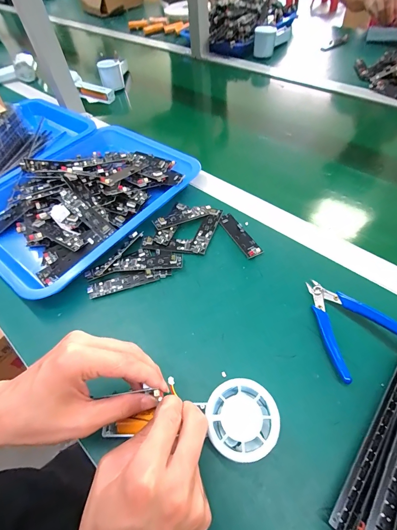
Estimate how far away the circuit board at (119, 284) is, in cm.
36.7
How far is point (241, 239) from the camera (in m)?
0.400
